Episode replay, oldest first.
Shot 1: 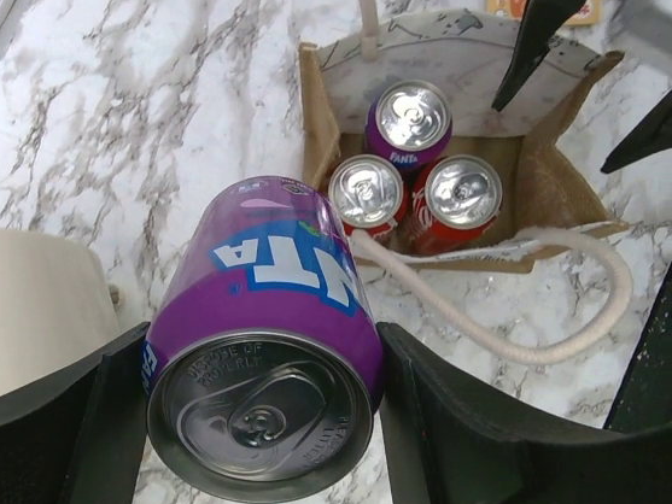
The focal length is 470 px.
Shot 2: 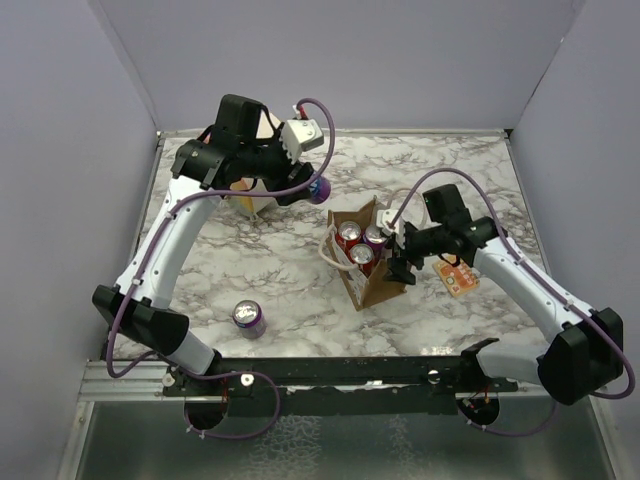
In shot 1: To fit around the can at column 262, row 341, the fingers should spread 6 cm.
